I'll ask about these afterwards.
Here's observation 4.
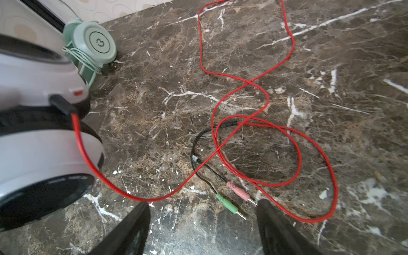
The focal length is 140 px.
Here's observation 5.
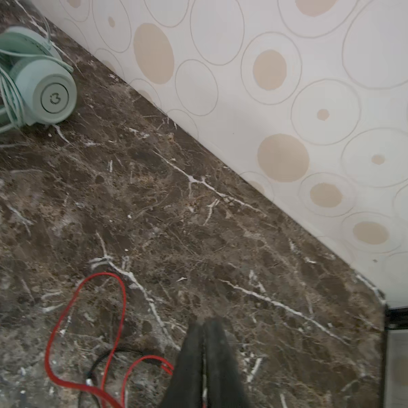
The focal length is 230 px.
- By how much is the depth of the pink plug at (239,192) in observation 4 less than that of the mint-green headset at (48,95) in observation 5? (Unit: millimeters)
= 185
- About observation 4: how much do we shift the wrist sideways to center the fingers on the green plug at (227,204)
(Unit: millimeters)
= right by 35
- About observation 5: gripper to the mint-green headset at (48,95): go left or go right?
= left
